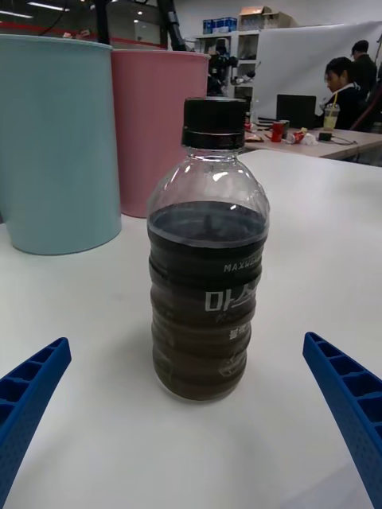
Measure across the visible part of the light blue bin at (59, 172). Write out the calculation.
True size ≈ 22.0 cm
Opposite edges: (60, 39), (60, 253)
Size in pixels = 253 − 39 = 214 px
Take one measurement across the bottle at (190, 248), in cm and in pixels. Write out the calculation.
True size ≈ 6.0 cm
Opposite edges: (151, 248), (263, 248)
Size in pixels = 263 − 151 = 112 px
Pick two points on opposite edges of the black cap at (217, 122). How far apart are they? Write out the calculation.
True size ≈ 2.8 cm
Opposite edges: (184, 121), (243, 124)
Size in pixels = √((243 − 184)² + (124 − 121)²) = 59 px
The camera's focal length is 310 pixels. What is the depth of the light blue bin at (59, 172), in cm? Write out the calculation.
Distance from the camera = focal length × true size / size in pixels = 310 × 22.0 / 214 = 31.9 cm
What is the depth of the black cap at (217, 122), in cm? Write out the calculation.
Distance from the camera = focal length × true size / size in pixels = 310 × 2.8 / 59 = 14.7 cm
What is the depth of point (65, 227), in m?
0.37
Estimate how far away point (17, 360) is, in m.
0.23
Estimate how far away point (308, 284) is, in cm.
33.0
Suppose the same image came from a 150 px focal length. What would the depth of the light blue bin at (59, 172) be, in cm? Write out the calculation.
Distance from the camera = focal length × true size / size in pixels = 150 × 22.0 / 214 = 15.4 cm
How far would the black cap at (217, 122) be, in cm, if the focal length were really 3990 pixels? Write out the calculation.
Distance from the camera = focal length × true size / size in pixels = 3990 × 2.8 / 59 = 189.4 cm
